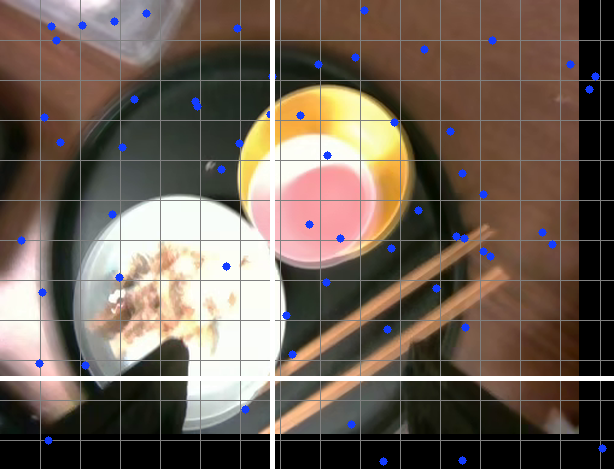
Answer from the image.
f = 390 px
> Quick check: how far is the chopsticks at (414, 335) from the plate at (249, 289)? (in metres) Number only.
0.135
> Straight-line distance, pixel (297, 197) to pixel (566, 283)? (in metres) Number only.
0.206
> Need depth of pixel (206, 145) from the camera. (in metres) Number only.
0.348
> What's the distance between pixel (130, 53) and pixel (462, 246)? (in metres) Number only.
0.340
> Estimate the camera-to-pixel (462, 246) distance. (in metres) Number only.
0.290
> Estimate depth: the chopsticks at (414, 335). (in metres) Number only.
0.296
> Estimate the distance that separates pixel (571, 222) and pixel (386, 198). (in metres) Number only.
0.141
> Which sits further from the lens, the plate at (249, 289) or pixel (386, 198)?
plate at (249, 289)
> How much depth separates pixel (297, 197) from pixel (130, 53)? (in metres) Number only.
0.124
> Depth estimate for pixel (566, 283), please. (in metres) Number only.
0.278
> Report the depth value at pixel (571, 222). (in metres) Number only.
0.280
